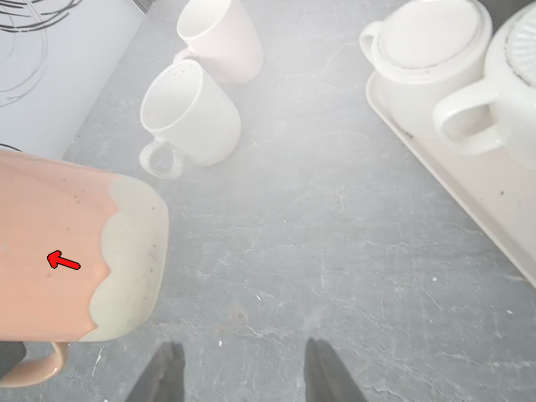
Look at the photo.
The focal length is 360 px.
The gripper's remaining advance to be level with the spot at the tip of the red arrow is 66mm.
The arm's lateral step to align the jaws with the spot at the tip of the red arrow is 86mm to the left.
